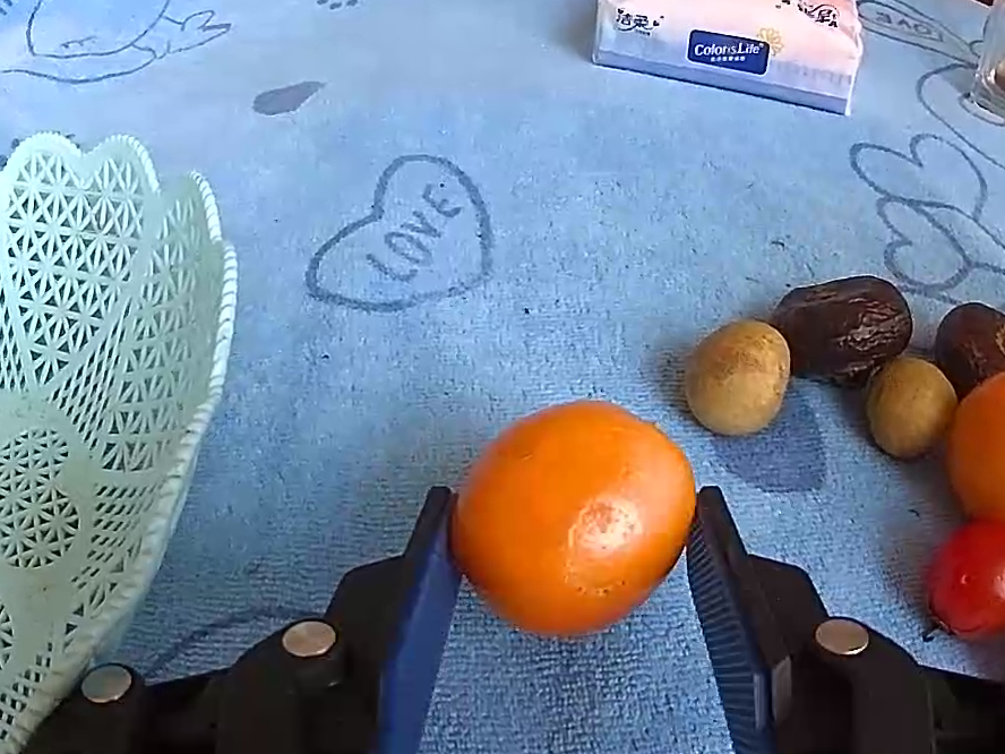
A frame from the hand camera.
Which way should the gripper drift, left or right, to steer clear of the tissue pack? left
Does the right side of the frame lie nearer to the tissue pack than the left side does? yes
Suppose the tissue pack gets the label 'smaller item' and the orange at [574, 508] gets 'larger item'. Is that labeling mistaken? yes
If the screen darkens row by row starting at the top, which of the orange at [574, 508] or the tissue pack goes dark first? the tissue pack
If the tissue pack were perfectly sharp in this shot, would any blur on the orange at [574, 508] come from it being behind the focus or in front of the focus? in front of the focus
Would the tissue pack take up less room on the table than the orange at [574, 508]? no
